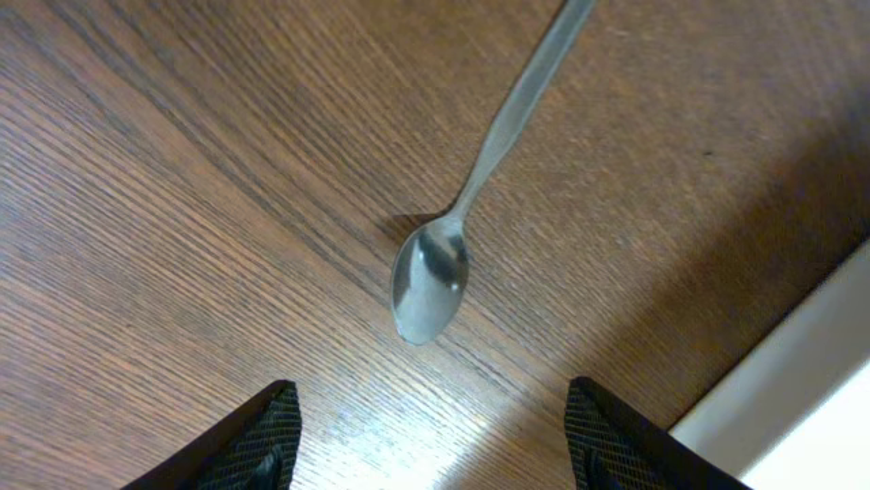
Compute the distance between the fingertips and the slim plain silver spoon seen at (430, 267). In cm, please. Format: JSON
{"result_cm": 5.3}
